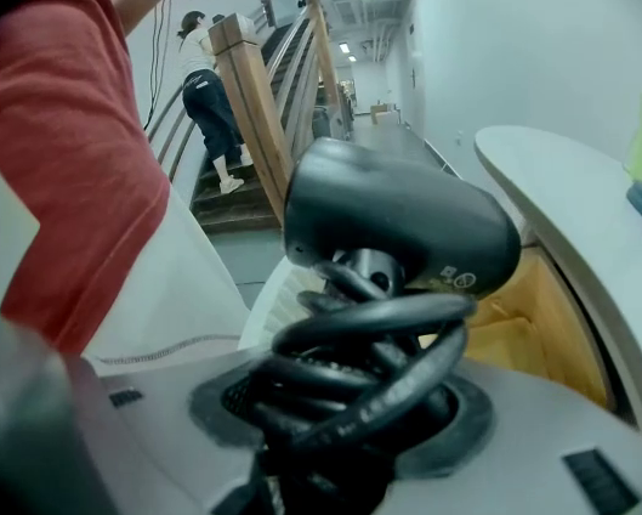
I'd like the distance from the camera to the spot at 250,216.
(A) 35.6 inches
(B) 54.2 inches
(B) 54.2 inches
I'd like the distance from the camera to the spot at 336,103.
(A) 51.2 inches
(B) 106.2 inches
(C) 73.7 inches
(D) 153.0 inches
(C) 73.7 inches
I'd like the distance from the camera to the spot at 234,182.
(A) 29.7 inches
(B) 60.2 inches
(B) 60.2 inches
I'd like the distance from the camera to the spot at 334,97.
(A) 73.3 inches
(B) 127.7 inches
(A) 73.3 inches
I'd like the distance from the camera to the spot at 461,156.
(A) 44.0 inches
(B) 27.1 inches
(A) 44.0 inches
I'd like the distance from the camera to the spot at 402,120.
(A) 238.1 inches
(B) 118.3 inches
(B) 118.3 inches
